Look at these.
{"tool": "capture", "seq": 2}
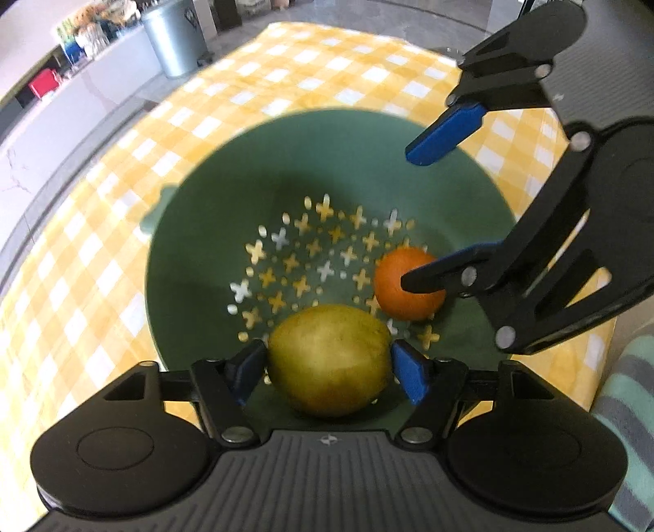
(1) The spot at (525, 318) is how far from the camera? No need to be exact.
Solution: 3 inches
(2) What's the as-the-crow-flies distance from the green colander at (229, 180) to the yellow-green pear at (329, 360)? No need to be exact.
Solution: 5 inches
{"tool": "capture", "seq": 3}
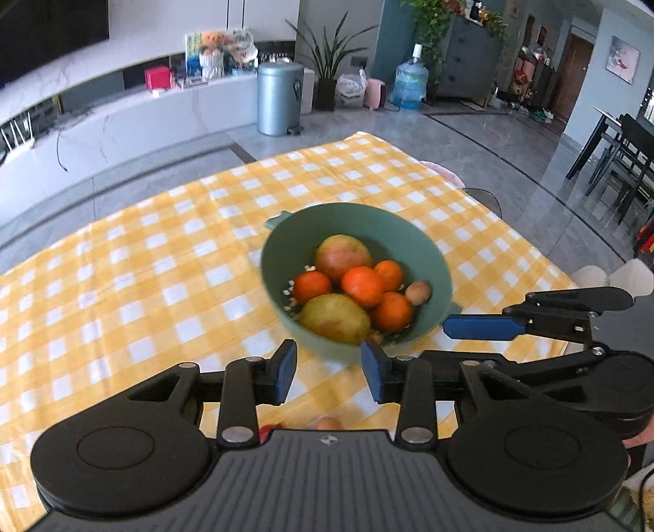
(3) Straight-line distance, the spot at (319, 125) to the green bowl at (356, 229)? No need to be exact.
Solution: 62 inches
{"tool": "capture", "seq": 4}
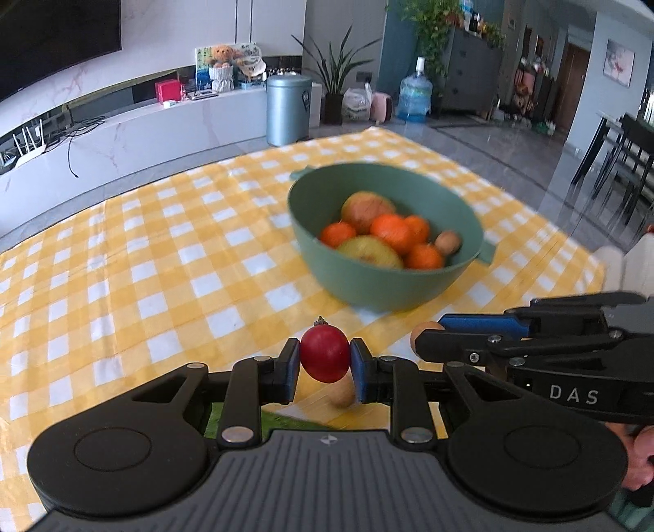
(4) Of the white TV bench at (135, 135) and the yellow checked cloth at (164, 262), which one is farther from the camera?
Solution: the white TV bench
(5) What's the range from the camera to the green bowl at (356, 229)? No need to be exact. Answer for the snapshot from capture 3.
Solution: 15 inches
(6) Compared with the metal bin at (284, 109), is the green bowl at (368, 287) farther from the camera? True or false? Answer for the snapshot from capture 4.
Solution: false
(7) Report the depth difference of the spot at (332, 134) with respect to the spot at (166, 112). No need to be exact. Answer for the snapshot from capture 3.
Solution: 15 inches
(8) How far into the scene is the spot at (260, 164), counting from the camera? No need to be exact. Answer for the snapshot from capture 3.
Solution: 22 inches
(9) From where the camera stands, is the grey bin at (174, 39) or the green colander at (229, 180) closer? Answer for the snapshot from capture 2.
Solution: the green colander
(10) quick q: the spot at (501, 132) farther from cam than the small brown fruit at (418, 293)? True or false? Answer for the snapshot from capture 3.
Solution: true
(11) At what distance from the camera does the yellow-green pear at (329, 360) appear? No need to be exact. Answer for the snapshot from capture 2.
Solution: 5 inches
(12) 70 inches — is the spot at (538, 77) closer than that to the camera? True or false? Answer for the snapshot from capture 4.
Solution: false
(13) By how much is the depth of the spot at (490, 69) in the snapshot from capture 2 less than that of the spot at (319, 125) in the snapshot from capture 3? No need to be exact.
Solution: 63 inches
